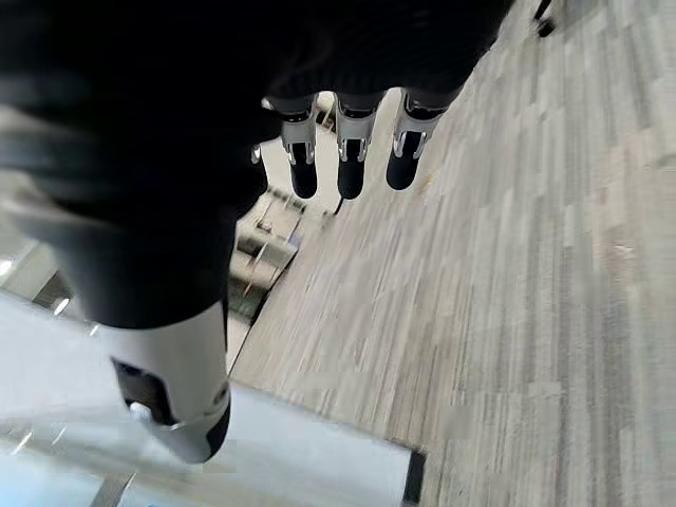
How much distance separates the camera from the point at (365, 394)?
128 centimeters.
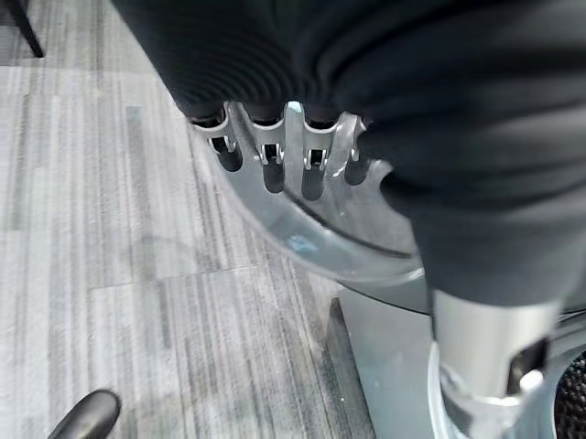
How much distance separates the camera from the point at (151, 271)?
50 centimeters.
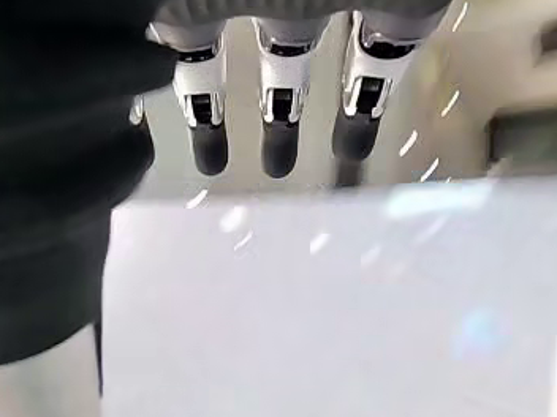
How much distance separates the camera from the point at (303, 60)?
17 centimeters.
